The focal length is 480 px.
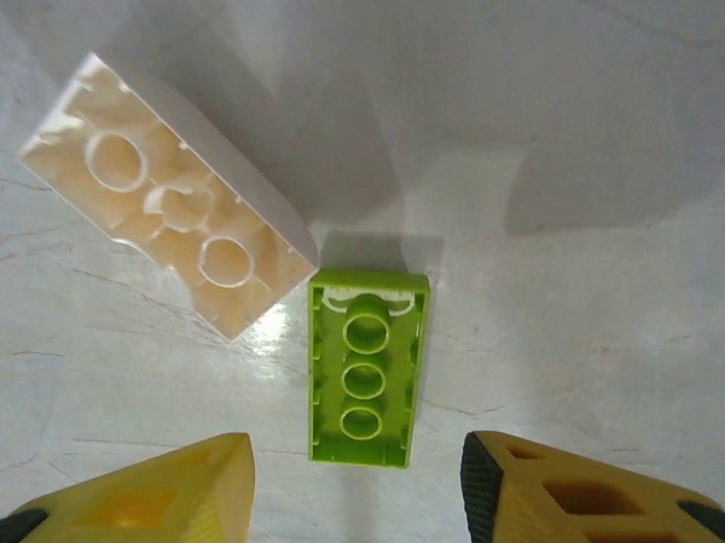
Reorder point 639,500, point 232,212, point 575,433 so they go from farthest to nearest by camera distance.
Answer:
point 575,433, point 232,212, point 639,500

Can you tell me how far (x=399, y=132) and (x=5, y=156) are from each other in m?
0.106

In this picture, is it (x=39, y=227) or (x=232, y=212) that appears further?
(x=39, y=227)

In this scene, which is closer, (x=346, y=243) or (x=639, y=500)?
(x=639, y=500)

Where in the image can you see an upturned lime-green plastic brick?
(364,368)

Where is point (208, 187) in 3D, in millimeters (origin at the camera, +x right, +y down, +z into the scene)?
(-35, -19, 106)

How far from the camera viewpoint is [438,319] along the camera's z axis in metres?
0.141

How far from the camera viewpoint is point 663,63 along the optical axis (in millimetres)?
111

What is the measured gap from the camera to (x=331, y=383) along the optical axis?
14.1 cm

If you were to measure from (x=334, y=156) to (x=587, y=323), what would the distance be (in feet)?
0.288

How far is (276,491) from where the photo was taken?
17.6cm

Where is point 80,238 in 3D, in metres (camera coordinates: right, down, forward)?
(-0.082, -0.010, 0.135)

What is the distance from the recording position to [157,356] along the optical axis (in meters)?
0.152

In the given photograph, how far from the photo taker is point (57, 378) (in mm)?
157

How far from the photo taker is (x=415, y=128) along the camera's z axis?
0.390 ft

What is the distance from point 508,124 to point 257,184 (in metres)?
0.063

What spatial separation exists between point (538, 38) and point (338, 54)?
0.150ft

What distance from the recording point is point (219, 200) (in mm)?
107
